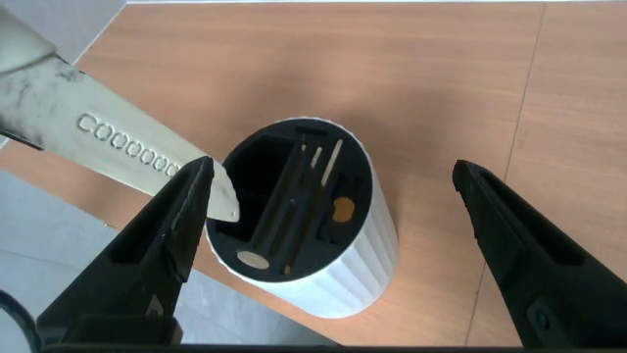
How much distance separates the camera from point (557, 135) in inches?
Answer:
16.8 inches.
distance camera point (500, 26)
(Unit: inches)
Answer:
21.3 inches.
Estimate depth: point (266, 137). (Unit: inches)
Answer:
12.0 inches.
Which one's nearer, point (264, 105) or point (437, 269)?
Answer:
Point (437, 269).
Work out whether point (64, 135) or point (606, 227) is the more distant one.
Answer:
Point (606, 227).
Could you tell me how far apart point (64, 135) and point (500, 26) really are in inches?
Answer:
24.9 inches.
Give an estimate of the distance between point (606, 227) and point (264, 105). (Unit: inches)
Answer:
21.5 inches.
